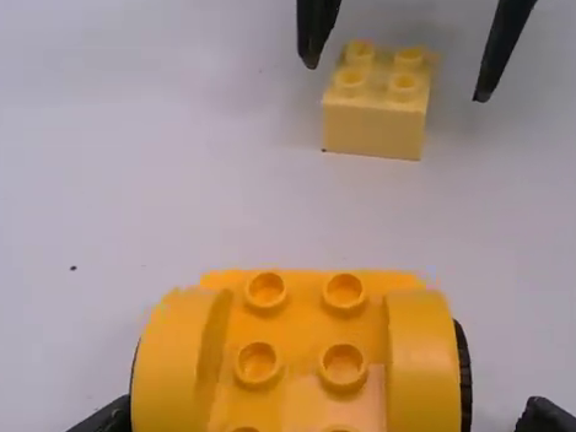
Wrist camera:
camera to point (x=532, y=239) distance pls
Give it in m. 0.129 m.
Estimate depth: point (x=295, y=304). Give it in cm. 9.8 cm.
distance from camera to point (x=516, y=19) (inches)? 5.1 in.
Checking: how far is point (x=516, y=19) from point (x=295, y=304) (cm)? 10.0 cm.
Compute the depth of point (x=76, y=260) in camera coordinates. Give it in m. 0.141 m.
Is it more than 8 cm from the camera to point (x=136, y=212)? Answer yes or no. Yes.
